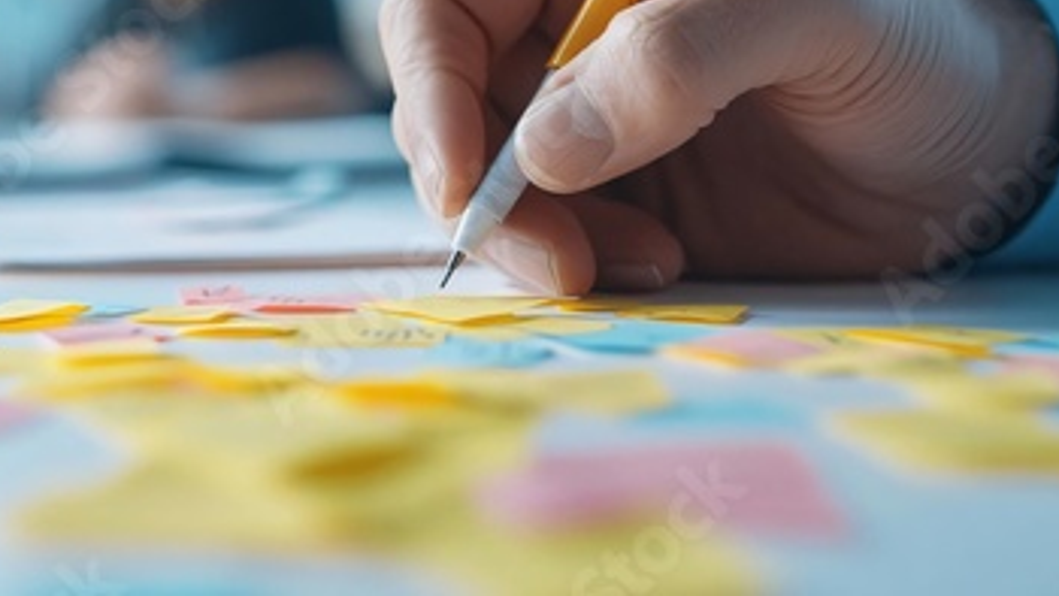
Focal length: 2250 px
Depth to the pink sticky note at [670, 488], please. (in inches) Reply in plain English.
Maybe 11.2 in.
Depth check: which is nearer the camera, the sticky note at [1009, 446] or the point at [730, 149]? Reply in plain English.
The sticky note at [1009, 446] is nearer the lens.
Order the point at [446, 7] and the point at [667, 46] by distance to the camera: which is closest? Reply in plain English.
Should be the point at [667, 46].
how far is the pink sticky note at [670, 488] from the point at [446, 7] in real life
(in inches) Reply in plain English.
About 7.7 in.
